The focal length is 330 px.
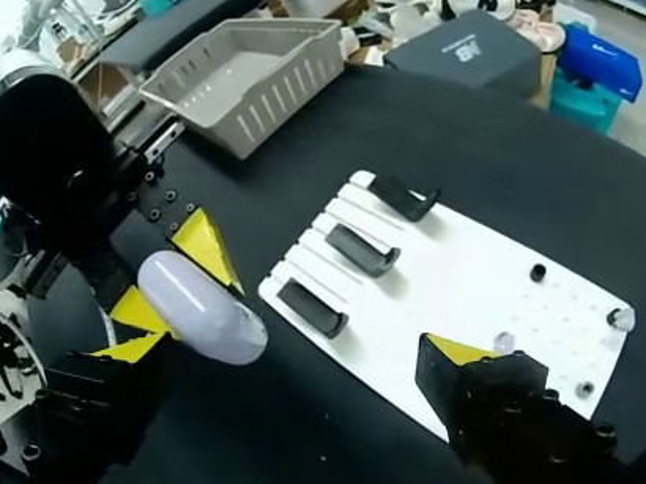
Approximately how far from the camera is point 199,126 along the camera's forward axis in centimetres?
38.1

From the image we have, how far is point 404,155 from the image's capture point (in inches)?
13.22

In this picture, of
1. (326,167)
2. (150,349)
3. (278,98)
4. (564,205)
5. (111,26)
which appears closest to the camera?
(150,349)

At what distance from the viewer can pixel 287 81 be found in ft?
1.282

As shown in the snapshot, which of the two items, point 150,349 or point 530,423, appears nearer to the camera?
point 530,423

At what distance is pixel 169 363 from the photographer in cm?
9.7

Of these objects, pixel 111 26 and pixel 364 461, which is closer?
pixel 364 461

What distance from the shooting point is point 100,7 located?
2198 millimetres

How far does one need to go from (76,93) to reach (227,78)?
1.692 feet

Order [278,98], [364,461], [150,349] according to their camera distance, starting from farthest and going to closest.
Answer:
[278,98], [364,461], [150,349]

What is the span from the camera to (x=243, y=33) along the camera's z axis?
22.07 inches

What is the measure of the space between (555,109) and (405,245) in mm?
1014

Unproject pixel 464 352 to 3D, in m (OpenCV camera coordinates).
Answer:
(0.041, 0.033, 0.088)

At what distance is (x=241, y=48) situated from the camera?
605 millimetres

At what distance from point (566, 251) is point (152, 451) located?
42.4cm

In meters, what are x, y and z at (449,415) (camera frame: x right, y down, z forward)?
(0.037, 0.051, 0.082)

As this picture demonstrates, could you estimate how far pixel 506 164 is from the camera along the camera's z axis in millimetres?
288

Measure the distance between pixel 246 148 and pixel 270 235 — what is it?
0.461 ft

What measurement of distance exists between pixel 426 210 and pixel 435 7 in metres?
0.810

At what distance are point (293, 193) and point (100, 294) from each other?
0.253 meters

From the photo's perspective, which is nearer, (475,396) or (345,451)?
(475,396)

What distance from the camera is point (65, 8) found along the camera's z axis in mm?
1827

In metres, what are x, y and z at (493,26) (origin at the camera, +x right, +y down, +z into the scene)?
(0.408, -0.482, 0.572)
